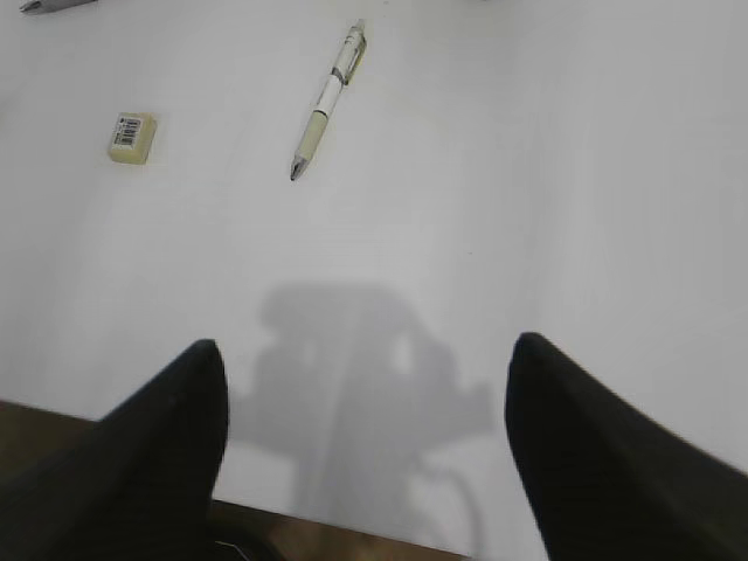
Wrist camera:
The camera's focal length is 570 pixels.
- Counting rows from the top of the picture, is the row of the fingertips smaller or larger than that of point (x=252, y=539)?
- Smaller.
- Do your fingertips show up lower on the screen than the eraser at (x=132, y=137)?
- Yes.
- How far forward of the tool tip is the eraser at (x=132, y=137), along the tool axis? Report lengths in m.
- About 0.270 m.
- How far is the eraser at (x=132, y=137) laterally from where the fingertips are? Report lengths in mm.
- Left: 146 mm.
